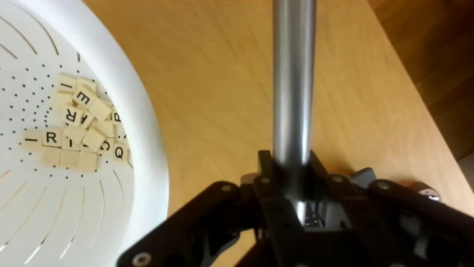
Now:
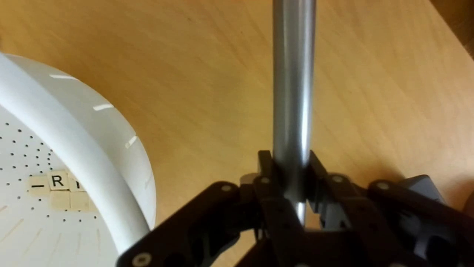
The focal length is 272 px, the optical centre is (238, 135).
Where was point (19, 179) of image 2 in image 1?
[13, 131]
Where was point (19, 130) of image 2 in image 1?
[23, 85]
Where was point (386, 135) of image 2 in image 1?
[343, 134]
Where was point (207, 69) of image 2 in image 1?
[206, 57]
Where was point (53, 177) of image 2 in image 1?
[48, 133]
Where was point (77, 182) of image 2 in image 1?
[70, 141]
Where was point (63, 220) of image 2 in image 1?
[50, 175]
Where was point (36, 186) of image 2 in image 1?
[29, 139]
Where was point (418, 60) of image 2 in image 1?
[372, 76]
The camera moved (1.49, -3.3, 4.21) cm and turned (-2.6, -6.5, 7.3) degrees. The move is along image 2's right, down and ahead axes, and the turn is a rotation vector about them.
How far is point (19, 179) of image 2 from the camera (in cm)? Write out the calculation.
Same point in image 1: (13, 131)
Lens distortion: small
With the camera's turn undone = (13, 131) rotated by (2.6, 6.5, -7.3) degrees = (61, 144)
Disparity in x = 61 - 19 = 42 px
Pixels from centre = 61 - 238 = -177 px
Depth = (focal length * move right - pixels from centre * move ahead) / disparity = (272 * 1.49 - (-177) * 4.21) / 42 = (405.28 - (-745.17)) / 42 = 1150.45 / 42 = 27.4 cm
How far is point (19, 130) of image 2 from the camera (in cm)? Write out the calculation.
Same point in image 1: (23, 85)
Lens distortion: small
With the camera's turn undone = (23, 85) rotated by (2.6, 6.5, -7.3) degrees = (63, 101)
Disparity in x = 63 - 19 = 44 px
Pixels from centre = 63 - 238 = -175 px
Depth = (focal length * move right - pixels from centre * move ahead) / disparity = (272 * 1.49 - (-175) * 4.21) / 44 = (405.28 - (-736.75)) / 44 = 1142.03 / 44 = 26.0 cm
